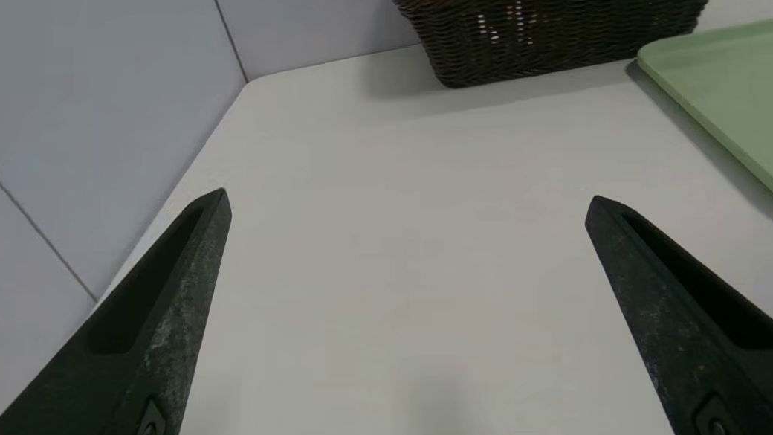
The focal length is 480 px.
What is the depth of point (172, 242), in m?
0.097
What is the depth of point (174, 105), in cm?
47.9
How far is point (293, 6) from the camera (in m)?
0.593
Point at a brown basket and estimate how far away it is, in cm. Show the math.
Position in the image: (551, 22)
Edges: (408, 20), (696, 20)
Span in pixels = 696 - 408 = 288 px
True span ~ 25.2 cm
Depth = focal length * true span / span in pixels = 480 * 25.2 / 288 = 42.0 cm
